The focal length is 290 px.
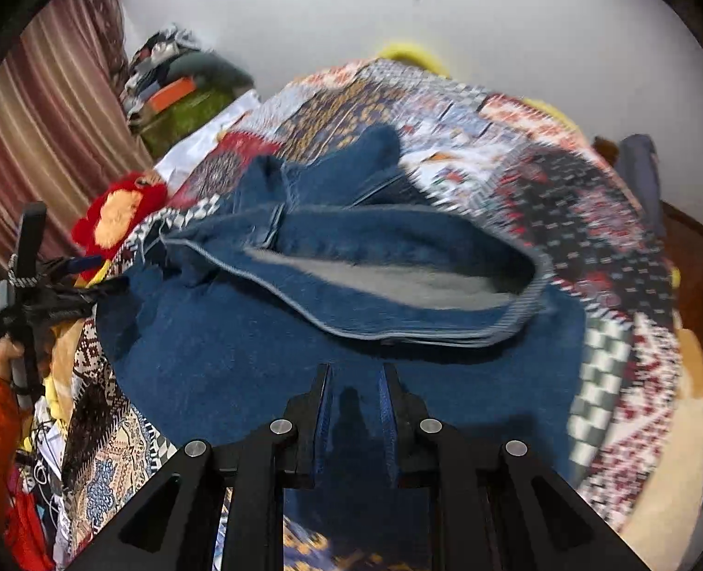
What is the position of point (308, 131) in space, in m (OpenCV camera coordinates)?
(-0.070, -0.249, 0.411)

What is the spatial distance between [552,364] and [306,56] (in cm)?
151.1

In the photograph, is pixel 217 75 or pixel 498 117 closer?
pixel 498 117

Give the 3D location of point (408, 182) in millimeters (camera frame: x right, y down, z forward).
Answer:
(44, -80, 207)

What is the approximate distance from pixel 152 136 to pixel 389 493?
5.861ft

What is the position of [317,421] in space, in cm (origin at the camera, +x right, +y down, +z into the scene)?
(-1.1, 4.2, 8.0)

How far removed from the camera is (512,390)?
0.435ft

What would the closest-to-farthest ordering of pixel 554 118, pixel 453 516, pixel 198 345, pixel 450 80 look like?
1. pixel 453 516
2. pixel 198 345
3. pixel 554 118
4. pixel 450 80

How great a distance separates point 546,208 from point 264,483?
0.300m

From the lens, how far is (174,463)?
0.176ft

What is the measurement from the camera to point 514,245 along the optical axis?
152mm

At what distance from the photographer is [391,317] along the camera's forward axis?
0.145 meters

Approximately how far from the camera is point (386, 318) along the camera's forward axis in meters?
0.144

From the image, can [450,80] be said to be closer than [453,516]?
No

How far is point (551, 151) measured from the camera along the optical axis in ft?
0.932

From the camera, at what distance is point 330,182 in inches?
9.32

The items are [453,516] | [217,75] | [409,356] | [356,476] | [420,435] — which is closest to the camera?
[453,516]

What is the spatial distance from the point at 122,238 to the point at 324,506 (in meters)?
0.614

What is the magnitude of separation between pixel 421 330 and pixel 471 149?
0.235 m

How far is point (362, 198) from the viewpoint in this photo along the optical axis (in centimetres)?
21.3

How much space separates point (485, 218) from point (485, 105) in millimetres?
324

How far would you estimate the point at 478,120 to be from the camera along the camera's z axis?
35.8 centimetres

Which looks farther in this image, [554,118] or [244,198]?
[554,118]
